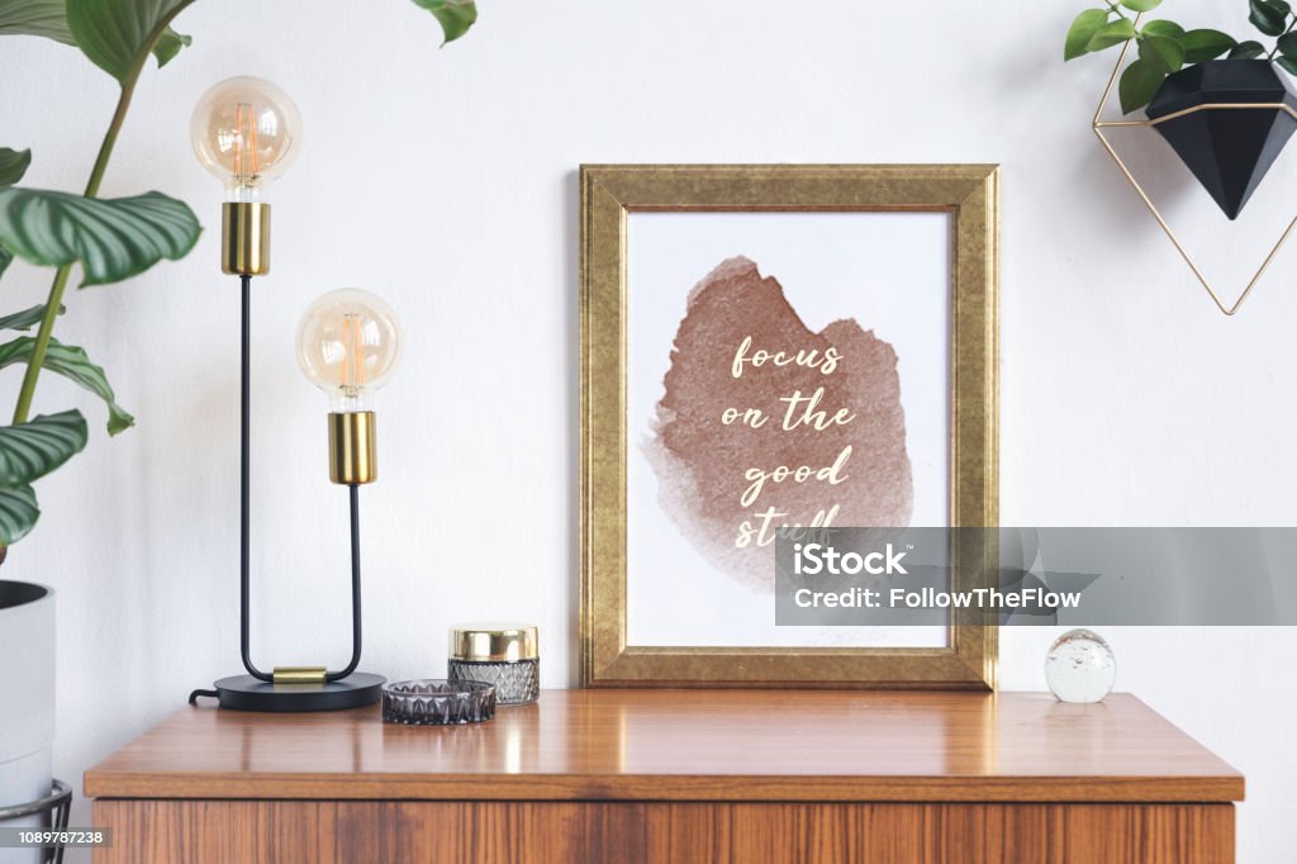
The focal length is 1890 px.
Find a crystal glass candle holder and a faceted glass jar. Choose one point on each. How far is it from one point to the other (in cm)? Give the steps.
Crystal glass candle holder: pixel (437, 702), depth ≈ 136.0 cm
Faceted glass jar: pixel (498, 659), depth ≈ 142.6 cm
Gap in the image plane ≈ 4.5 cm
Depth gap = 142.6 - 136.0 = 6.6 cm
Total distance = √(gap in the image plane² + depth gap²) = √(4.5² + 6.6²) = 8.0 cm
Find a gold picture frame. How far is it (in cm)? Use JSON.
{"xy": [611, 411], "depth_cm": 150.9}
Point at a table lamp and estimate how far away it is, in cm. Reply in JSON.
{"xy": [324, 354], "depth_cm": 141.4}
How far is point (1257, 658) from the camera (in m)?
1.53
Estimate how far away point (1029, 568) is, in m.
1.52
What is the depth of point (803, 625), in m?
1.52
